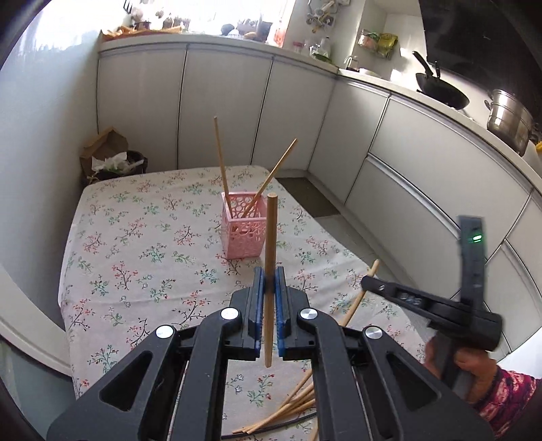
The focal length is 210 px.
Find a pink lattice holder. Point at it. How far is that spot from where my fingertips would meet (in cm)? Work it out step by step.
Where the fingertips would meet: pixel (270, 276), depth ~ 13.1 cm
Pink lattice holder: pixel (241, 234), depth ~ 34.2 cm
Forward = object depth - fingertip depth = 34.2 - 13.1 = 21.1 cm
Right of the fingertips ~ -4.8 cm
Down from the fingertips ~ -1.4 cm
Distance = sqrt(forward**2 + right**2 + down**2) = sqrt(21.1**2 + (-4.8)**2 + (-1.4)**2) = 21.7 cm
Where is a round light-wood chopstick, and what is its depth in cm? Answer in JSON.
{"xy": [247, 212], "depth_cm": 37.2}
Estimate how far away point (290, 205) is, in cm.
55.6
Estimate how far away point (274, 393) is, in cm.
21.1
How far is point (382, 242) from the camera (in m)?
0.885
